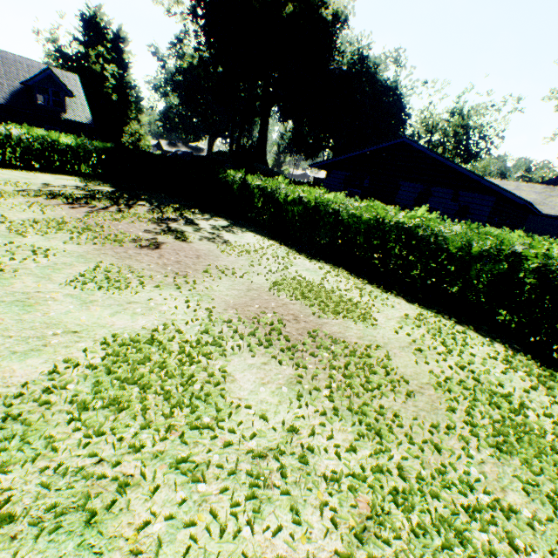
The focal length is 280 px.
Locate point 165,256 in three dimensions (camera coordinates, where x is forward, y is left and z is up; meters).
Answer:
(7.91, 3.23, 0.63)

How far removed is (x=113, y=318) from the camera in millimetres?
4855

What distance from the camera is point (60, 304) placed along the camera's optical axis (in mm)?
4941

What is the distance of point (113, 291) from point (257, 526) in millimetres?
5025

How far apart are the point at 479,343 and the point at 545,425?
241 cm

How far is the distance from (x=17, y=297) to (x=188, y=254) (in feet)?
13.5

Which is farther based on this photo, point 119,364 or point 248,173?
point 248,173

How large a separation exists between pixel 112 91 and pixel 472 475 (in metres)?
71.1

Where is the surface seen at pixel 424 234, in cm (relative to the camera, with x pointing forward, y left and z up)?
(891, -464, 141)

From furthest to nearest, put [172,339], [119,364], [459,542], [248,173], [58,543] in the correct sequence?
1. [248,173]
2. [172,339]
3. [119,364]
4. [459,542]
5. [58,543]

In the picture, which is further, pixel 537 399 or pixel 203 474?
pixel 537 399

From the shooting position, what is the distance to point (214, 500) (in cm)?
242

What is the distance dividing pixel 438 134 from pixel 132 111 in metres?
64.1

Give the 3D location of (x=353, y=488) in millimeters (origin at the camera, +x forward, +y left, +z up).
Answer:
(2674, -714, -2010)

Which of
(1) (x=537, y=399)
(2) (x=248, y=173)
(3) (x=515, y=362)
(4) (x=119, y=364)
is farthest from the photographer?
(2) (x=248, y=173)

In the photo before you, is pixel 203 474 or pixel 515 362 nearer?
pixel 203 474

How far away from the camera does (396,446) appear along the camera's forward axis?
327 cm

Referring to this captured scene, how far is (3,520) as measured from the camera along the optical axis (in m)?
2.12

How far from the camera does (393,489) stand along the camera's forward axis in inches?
109

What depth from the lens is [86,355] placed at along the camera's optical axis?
382 cm

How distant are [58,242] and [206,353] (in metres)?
6.25

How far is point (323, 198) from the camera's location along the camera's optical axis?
39.3ft

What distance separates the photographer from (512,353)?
627cm
